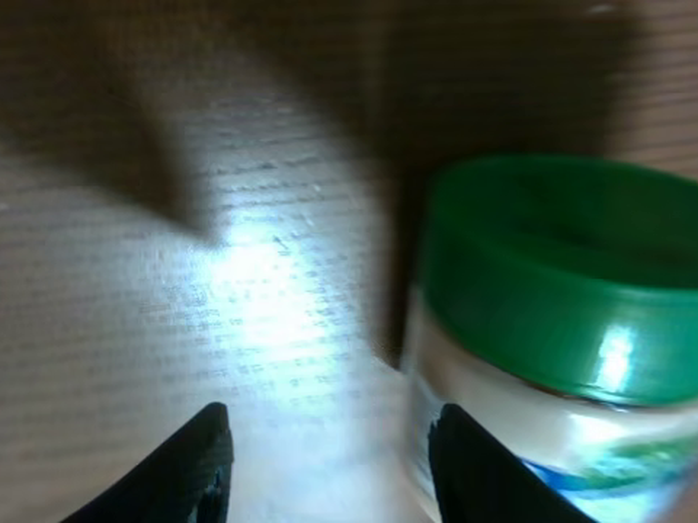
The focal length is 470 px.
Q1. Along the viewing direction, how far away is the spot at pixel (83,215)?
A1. around 10.7 centimetres

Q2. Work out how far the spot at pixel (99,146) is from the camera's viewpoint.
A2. around 10.0 centimetres

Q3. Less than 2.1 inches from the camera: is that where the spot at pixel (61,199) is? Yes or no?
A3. no

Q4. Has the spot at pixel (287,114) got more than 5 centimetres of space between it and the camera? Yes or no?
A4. yes

